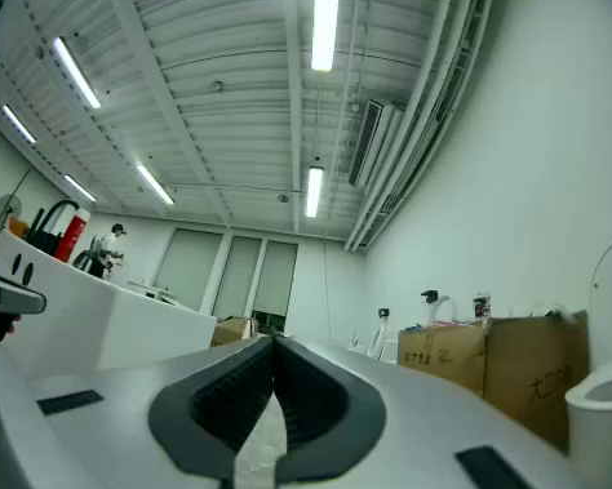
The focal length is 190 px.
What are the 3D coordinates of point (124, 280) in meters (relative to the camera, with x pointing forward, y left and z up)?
(3.524, 4.365, -0.939)

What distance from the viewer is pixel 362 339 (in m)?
3.22

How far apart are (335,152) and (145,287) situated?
4754mm

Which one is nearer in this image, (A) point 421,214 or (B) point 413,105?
(B) point 413,105

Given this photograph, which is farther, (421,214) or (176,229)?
(176,229)

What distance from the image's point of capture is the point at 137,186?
129.64 inches

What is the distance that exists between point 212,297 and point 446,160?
4584mm

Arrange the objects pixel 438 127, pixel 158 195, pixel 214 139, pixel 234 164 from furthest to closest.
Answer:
pixel 158 195 → pixel 234 164 → pixel 214 139 → pixel 438 127

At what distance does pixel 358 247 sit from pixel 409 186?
78.13 inches

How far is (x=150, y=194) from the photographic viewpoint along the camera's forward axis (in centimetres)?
346.3

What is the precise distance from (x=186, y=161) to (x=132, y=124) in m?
1.15

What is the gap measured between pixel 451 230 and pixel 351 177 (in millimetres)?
1549

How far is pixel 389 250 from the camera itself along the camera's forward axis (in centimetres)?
319.3

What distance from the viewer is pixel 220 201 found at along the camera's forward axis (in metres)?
3.67

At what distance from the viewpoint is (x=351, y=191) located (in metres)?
3.27

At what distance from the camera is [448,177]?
1867mm

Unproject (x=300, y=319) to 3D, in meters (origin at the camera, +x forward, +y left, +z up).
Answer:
(3.738, 0.094, -1.480)

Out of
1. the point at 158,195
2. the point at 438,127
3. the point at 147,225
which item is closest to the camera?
the point at 438,127

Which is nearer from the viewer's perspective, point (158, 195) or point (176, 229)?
point (158, 195)

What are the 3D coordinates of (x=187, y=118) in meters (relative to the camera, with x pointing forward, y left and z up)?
(2.139, 1.625, 1.807)

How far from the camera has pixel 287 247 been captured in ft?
14.60

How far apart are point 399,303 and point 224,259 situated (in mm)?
3586

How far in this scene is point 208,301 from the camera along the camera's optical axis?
377.5 centimetres
